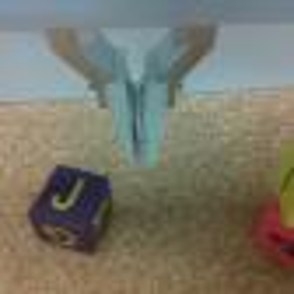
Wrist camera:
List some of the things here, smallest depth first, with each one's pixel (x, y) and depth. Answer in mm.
1. purple letter cube: [71, 208], 197 mm
2. red letter cube: [271, 232], 203 mm

